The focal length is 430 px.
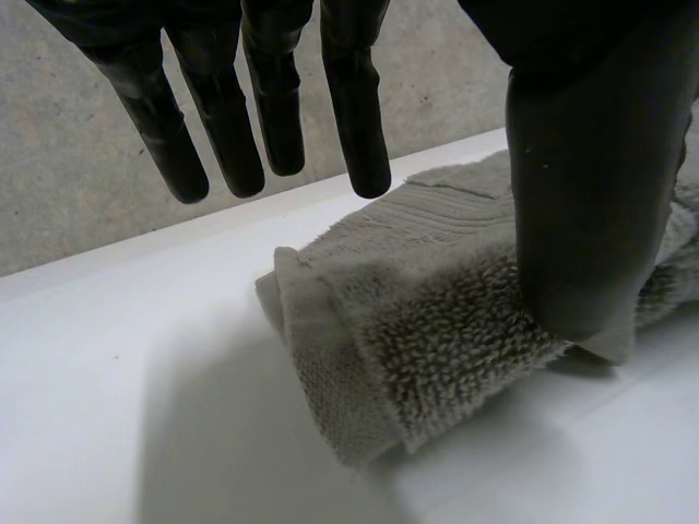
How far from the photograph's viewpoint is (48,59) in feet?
1.57

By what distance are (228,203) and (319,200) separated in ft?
0.47

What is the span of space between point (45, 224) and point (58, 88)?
6.28 inches

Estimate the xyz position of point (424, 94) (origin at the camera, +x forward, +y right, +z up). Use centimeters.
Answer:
(66.8, 11.5, 26.8)

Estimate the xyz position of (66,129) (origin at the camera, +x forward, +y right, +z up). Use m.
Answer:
(0.501, -0.335, 0.161)

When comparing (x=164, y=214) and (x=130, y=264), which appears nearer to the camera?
(x=130, y=264)

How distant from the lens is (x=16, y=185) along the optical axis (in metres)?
0.50

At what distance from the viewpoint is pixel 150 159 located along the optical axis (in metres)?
0.54

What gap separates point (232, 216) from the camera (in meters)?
0.55

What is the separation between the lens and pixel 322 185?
601mm

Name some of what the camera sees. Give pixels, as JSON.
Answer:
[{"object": "towel", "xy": [426, 329]}]

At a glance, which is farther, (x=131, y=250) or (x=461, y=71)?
(x=461, y=71)

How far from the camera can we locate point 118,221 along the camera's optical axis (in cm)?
54.6

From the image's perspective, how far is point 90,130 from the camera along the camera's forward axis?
510mm

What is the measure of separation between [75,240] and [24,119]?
0.15 metres

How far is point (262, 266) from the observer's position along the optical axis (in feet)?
1.24

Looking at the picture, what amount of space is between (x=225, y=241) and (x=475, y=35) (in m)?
0.52
